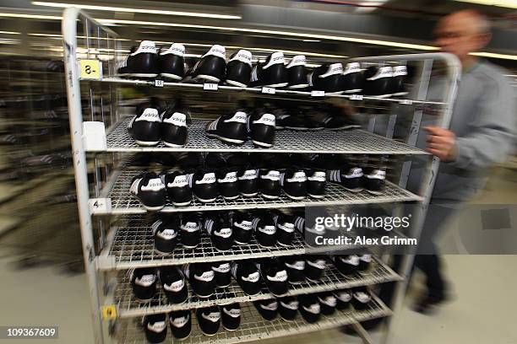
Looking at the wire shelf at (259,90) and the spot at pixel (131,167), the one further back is the spot at pixel (131,167).
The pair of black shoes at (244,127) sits 106 cm from the camera.
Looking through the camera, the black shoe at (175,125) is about 95 cm away.
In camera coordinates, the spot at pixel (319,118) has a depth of 146 cm.
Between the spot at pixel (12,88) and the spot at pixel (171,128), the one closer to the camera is the spot at pixel (171,128).
